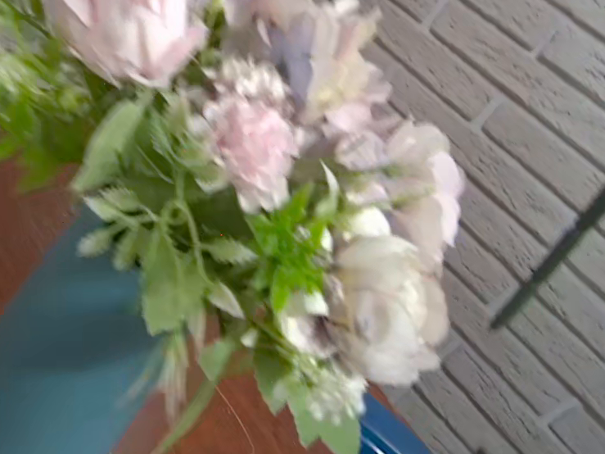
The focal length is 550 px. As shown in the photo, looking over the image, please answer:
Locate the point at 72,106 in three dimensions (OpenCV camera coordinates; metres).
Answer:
(-0.074, -0.035, 0.163)

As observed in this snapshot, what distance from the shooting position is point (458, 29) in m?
0.689

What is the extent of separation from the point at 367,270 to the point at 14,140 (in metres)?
0.119

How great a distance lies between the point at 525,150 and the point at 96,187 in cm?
60.8

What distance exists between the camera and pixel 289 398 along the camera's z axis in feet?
0.638

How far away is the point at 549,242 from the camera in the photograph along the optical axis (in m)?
0.687

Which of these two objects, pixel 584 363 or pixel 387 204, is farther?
pixel 584 363

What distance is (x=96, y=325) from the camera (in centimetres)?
23.7

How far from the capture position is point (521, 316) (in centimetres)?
71.3

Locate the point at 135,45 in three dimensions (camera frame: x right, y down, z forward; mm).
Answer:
(-51, -51, 157)

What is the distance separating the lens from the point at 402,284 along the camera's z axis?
0.615 ft

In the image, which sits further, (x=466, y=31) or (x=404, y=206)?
(x=466, y=31)

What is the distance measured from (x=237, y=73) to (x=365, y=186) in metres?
0.062

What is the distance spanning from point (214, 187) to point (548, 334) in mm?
617

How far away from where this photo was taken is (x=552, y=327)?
70.2 cm

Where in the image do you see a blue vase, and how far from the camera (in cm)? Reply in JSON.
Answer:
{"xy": [22, 427], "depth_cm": 25.8}

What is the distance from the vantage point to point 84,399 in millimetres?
254

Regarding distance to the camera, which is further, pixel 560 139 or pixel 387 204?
pixel 560 139
